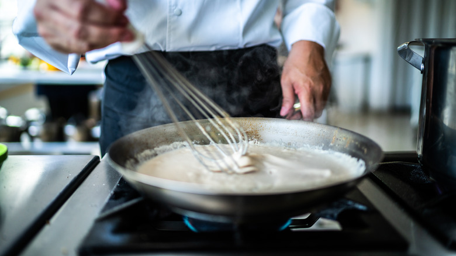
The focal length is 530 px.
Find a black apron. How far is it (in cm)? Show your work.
Pixel: (205, 73)
Edge pixels: (102, 104), (279, 73)
Size in the image = √((279 − 102)² + (104 − 73)²) = 180 px
Actual size ≈ 27.3 cm
Distance = focal length × actual size / size in the image = 530 × 27.3 / 180 = 80.4 cm
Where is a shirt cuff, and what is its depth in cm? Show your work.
Pixel: (311, 27)
Edge pixels: (283, 19), (338, 34)
Size in the image = √((338 − 283)² + (34 − 19)²) = 57 px
Actual size ≈ 8.9 cm
Distance = focal length × actual size / size in the image = 530 × 8.9 / 57 = 82.8 cm
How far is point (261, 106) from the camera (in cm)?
81.1
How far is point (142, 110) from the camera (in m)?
0.803
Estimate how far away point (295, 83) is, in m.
0.746
